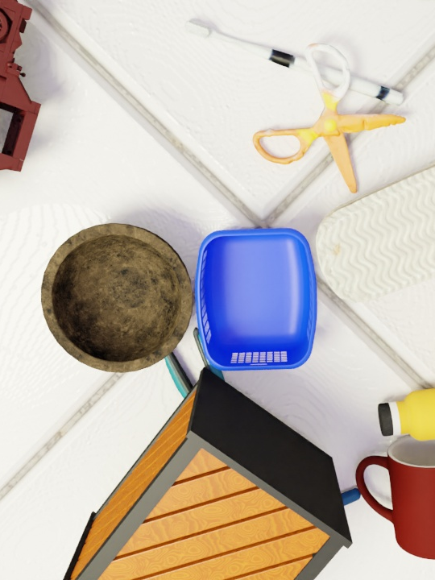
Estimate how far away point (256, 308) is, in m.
0.581
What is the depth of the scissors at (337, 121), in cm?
59.8
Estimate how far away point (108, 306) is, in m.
0.586
